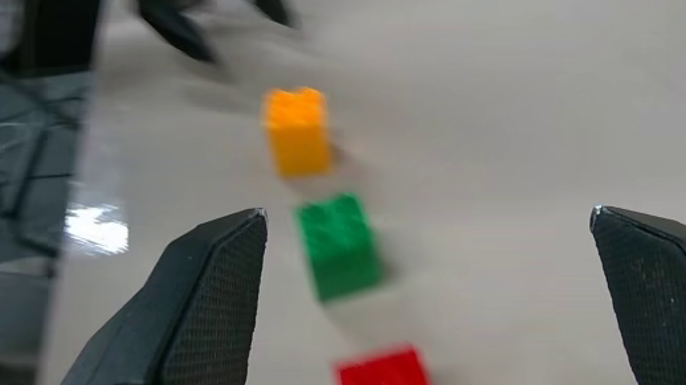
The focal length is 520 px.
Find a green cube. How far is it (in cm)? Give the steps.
Location: (338, 236)
Edge pixels: (328, 200), (352, 292)
Size in pixels = √((352 − 328)² + (292 − 200)²) = 95 px
Actual size ≈ 4.4 cm
Depth = focal length × actual size ÷ size in pixels = 520 × 4.4 ÷ 95 = 24.1 cm
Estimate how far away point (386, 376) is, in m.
0.185
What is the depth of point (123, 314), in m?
0.065
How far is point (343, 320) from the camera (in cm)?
23.0
